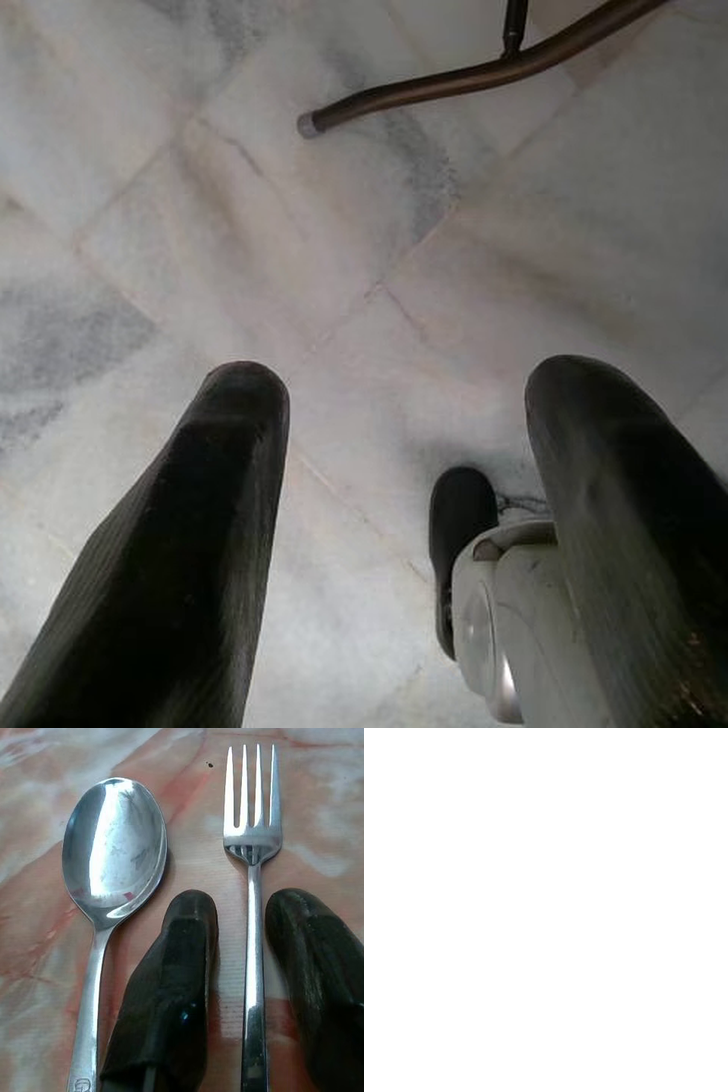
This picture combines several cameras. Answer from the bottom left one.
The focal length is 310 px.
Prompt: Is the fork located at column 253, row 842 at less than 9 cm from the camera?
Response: No.

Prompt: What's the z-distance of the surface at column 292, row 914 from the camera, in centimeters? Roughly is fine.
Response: It's about 9 cm away.

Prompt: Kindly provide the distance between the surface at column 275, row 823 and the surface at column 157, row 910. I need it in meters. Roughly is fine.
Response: About 0.06 m.

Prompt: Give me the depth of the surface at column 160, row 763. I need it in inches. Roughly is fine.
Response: The camera is 6 in from the surface at column 160, row 763.

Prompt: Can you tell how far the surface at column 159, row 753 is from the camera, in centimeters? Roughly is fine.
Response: About 16 cm.

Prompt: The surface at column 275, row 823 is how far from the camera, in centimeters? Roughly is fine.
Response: Somewhere near 11 cm.

